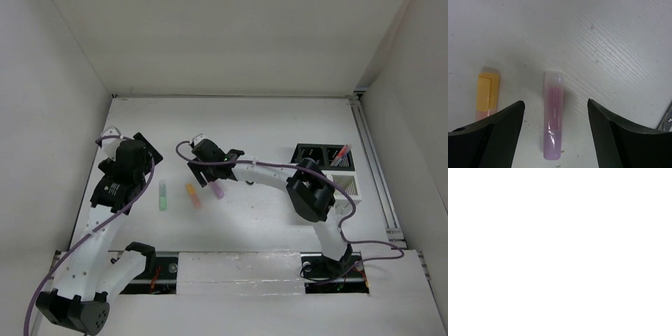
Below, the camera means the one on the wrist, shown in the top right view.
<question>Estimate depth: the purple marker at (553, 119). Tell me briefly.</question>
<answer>Roughly 17.8 cm.</answer>
